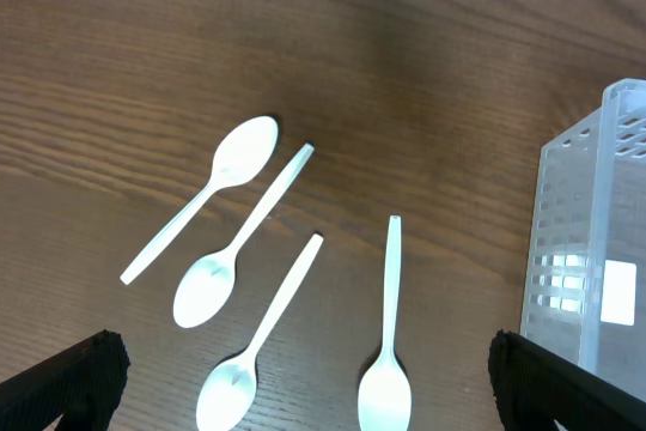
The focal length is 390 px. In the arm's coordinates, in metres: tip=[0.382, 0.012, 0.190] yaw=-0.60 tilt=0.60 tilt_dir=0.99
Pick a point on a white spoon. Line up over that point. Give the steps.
White spoon: pixel (206, 286)
Going straight down, the gripper lands at: (304, 298)
Offset right in the image ≈ -0.075 m
Offset up in the image ≈ 0.008 m
Image right, in the arm's axes = (cos(yaw), sin(yaw)) = (cos(-0.60), sin(-0.60)) = (0.825, -0.565)
Image up, in the arm's axes = (-sin(yaw), cos(yaw)) = (0.565, 0.825)
Move = offset right × image right + offset up × image up = -0.075 × (0.825, -0.565) + 0.008 × (0.565, 0.825) = (-0.057, 0.049) m
Target = tip + move = (0.382, 0.012) + (-0.057, 0.049) = (0.325, 0.061) m
Distance to move = √((-0.057)² + 0.049²) = 0.075 m
Lined up to begin with (within 0.02 m)? 0.075 ≥ 0.02, so no
